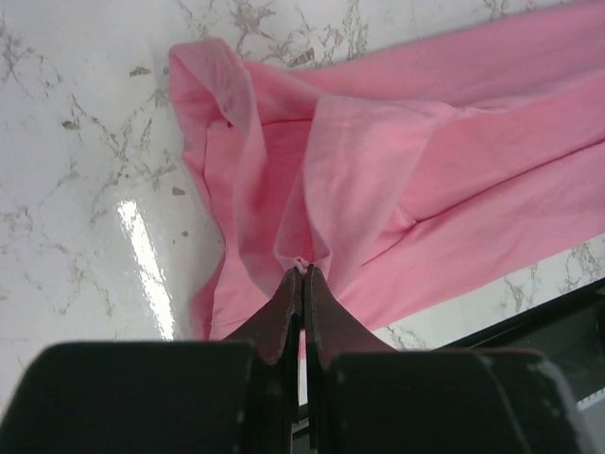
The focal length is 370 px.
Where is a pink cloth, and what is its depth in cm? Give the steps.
Position in the image: (455, 160)
Edges: (387, 50), (413, 311)
Apparent span = √((413 - 387)² + (311 - 50)²) = 262 px
Real span ≈ 24.3 cm
Distance from the camera = focal length × real span / apparent span = 370 × 24.3 / 262 = 34.3 cm
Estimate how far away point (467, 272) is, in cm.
38.0
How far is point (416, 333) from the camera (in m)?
0.371
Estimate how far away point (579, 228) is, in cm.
41.9
